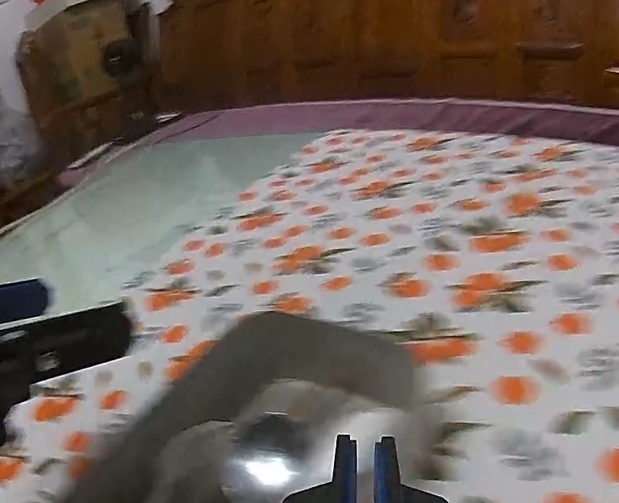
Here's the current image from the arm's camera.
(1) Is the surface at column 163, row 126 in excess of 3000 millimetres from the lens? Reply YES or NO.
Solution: NO
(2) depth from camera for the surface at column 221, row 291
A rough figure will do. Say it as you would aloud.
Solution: four hundred twenty millimetres
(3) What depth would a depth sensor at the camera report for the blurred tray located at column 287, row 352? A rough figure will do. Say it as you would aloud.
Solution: two hundred eighty-nine millimetres
